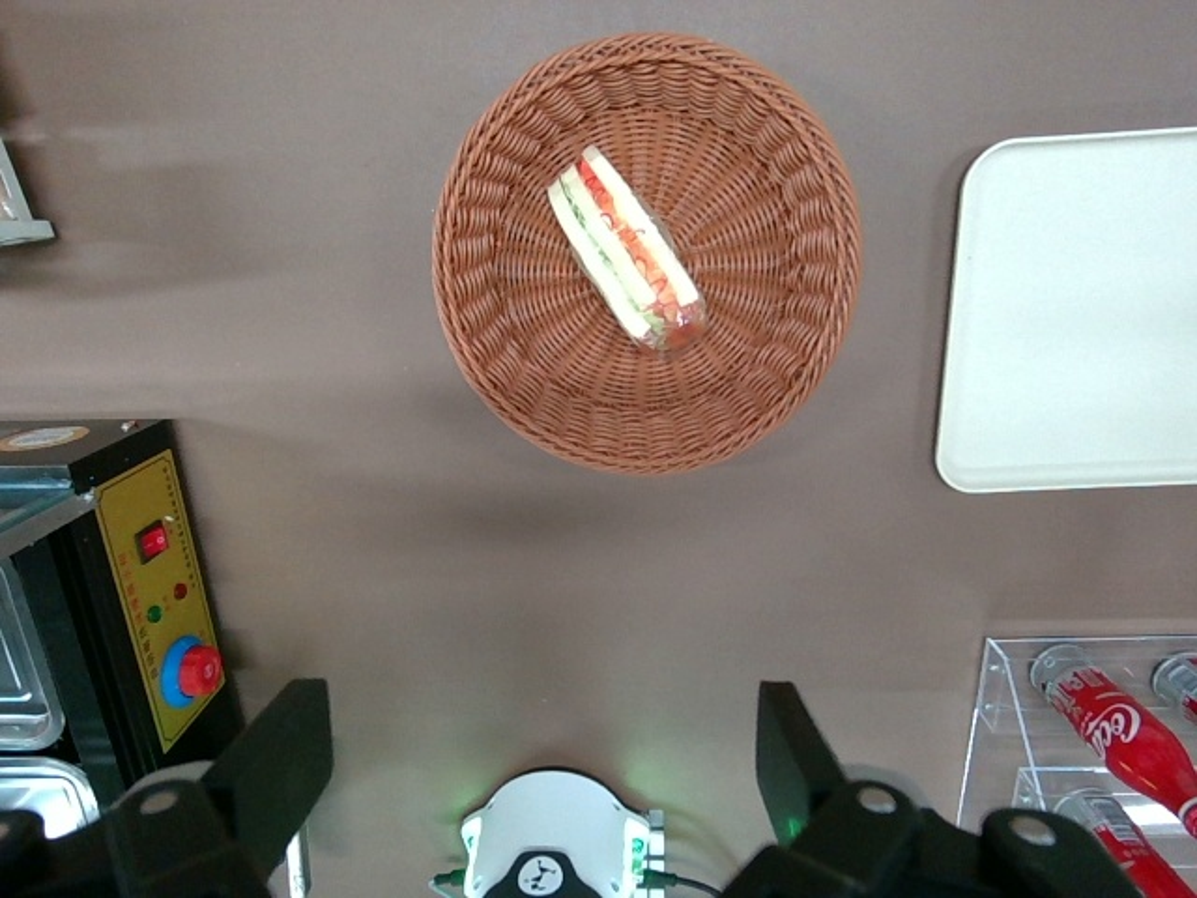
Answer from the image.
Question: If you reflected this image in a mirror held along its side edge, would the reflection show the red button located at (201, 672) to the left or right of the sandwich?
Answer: Right.

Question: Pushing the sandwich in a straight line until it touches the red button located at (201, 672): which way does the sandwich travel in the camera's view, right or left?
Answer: Left.

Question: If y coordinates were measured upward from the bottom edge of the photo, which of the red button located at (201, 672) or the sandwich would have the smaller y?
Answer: The red button.

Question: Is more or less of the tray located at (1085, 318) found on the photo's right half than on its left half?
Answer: More.

